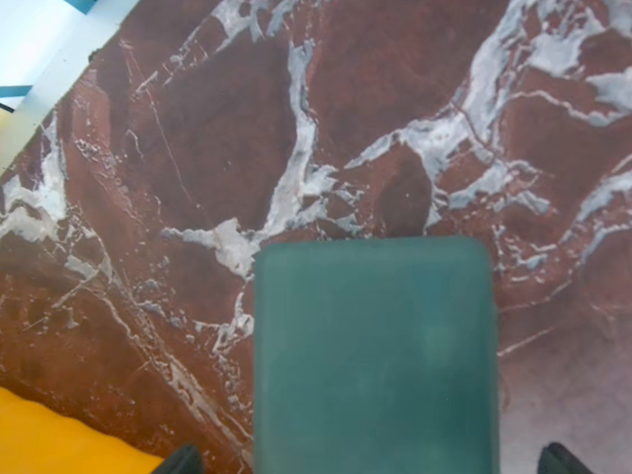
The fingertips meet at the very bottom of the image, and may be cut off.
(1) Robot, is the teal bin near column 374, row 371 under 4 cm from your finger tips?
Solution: yes
